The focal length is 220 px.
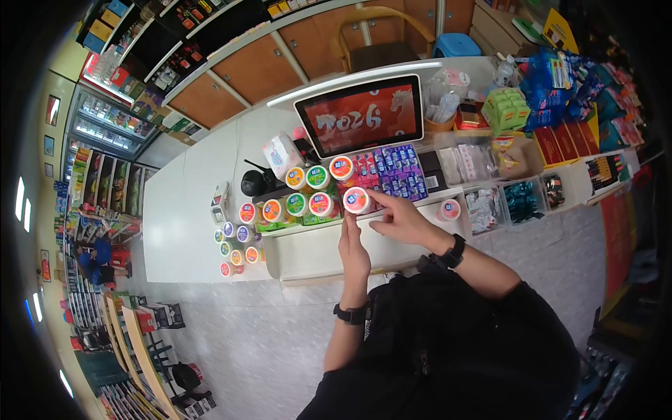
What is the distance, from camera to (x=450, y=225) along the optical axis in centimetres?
57.0

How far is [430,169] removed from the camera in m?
0.528

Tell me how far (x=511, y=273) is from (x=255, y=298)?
1818 mm

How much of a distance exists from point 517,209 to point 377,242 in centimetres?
56.0

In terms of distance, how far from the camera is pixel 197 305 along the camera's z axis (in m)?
1.837

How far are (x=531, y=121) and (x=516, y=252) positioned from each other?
48.87 inches

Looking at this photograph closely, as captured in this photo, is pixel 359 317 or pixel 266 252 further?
pixel 266 252

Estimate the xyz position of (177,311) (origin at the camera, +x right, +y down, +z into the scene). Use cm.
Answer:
(-210.5, 126.0, 187.8)

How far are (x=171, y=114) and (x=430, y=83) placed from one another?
7.181 feet

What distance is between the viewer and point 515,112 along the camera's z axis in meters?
0.401

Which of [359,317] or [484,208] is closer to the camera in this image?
[359,317]

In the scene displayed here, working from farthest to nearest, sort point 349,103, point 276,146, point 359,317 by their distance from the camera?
1. point 349,103
2. point 276,146
3. point 359,317

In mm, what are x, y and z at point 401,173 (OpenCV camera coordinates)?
(148, -98, 535)

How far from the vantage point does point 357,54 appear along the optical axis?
4.381 ft

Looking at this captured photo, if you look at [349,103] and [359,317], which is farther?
[349,103]

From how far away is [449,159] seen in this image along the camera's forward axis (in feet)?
1.875

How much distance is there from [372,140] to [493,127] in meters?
0.372

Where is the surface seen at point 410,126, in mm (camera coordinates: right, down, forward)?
(146, -189, 434)

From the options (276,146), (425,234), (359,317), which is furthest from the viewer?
(276,146)

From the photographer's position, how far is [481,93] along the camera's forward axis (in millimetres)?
598

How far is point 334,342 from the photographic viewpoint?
370mm

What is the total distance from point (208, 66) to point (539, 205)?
7.119 ft

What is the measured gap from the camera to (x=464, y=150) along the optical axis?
0.566 meters
